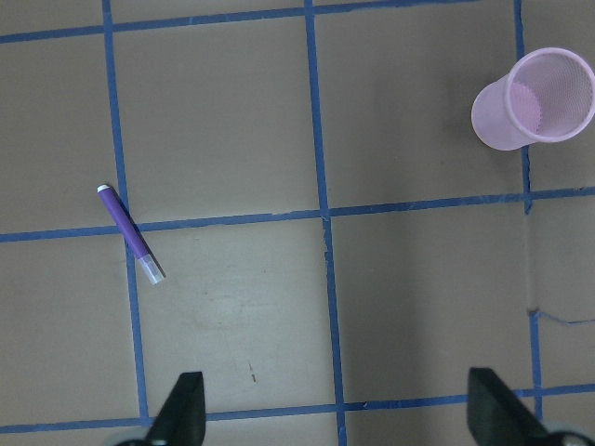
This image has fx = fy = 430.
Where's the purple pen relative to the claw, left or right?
left
